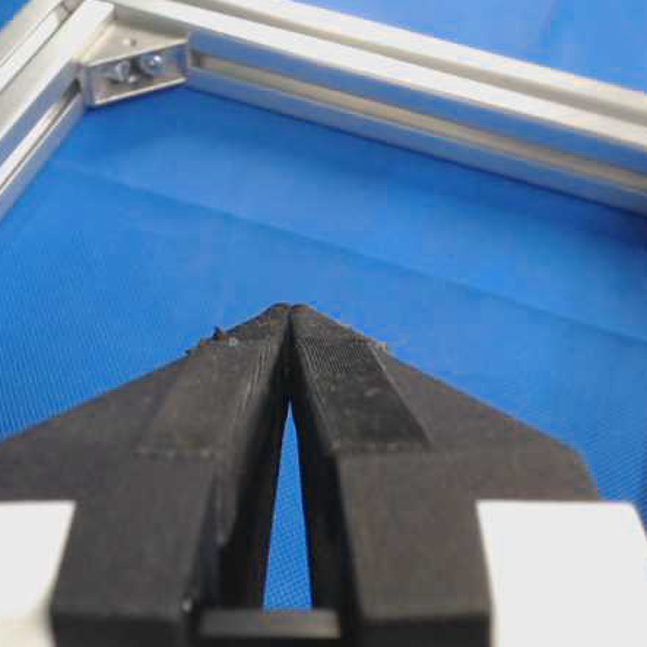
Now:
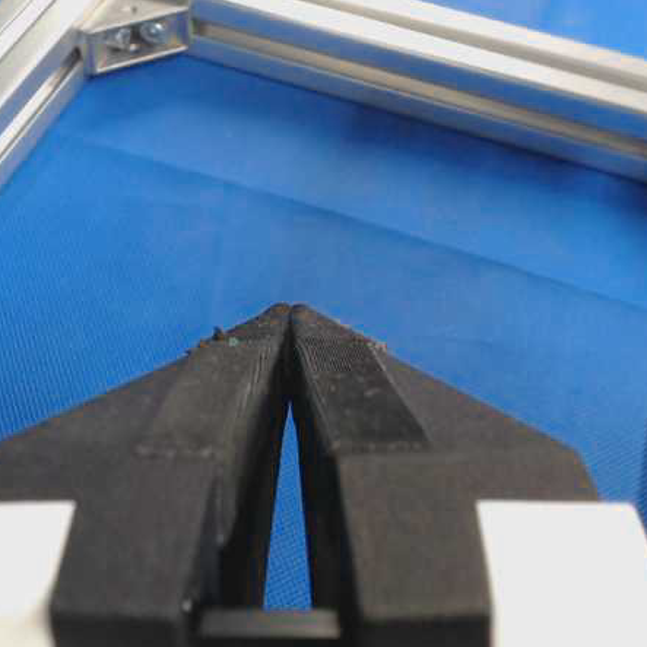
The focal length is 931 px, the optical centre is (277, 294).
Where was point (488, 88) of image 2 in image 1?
[486, 121]
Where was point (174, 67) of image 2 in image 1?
[173, 99]
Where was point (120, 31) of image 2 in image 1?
[119, 63]
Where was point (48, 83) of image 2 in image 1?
[48, 115]
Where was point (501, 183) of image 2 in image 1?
[500, 216]
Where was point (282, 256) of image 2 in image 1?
[281, 289]
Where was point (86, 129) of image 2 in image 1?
[86, 161]
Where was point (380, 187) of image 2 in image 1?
[379, 220]
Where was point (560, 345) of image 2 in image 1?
[559, 380]
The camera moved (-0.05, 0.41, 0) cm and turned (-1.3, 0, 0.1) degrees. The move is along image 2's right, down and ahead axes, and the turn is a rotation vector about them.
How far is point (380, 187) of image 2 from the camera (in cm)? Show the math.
Match in image 1: (379, 220)
Lens distortion: small
Corrected for the turn = (379, 220) rotated by (1.3, 0, -0.1) degrees = (379, 199)
Shift in y = 199 − 187 = 12 px
Pixels from centre = 199 − 294 = -95 px
Depth = (focal length × move down − pixels from centre × move ahead) ÷ shift = (931 × 0.41 − (-95) × 0) ÷ 12 = (381.71 − 0) ÷ 12 = 381.71 ÷ 12 = 31.8 cm
